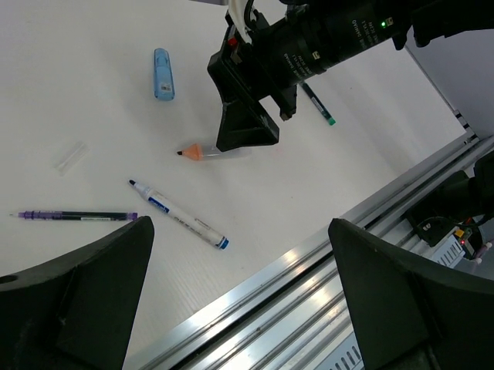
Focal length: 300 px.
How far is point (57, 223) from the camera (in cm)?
31.8
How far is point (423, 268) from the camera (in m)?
0.08
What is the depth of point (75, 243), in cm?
31.7
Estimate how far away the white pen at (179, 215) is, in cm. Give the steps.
Real span ~ 13.9 cm
Edges: (129, 181), (226, 246)
Span in the image = sqrt((226 - 129)**2 + (246 - 181)**2) = 117 px
Distance from the camera = focal length * real span / span in the image = 300 * 13.9 / 117 = 35.6 cm
